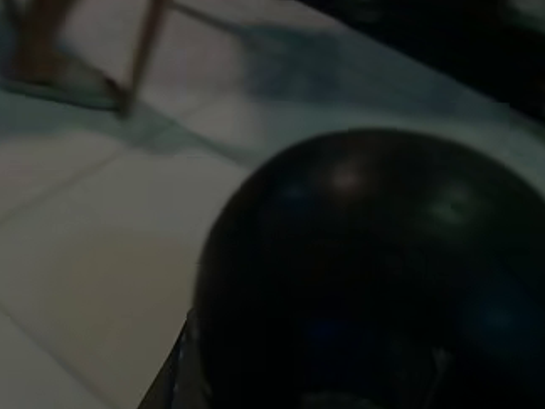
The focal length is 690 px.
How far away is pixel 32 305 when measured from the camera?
0.977m

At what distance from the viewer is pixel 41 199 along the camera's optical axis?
1.130 metres

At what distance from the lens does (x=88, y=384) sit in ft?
2.992

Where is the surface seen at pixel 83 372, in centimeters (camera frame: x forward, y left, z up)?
(92.2, 25.7, -22.8)

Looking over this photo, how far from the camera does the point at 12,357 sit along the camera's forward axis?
91.4 cm

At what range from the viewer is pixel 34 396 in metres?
0.884

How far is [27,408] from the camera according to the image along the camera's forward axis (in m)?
0.871

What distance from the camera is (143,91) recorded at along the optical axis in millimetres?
1415

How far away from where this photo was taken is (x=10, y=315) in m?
0.957

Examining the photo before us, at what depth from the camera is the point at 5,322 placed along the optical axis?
949 mm
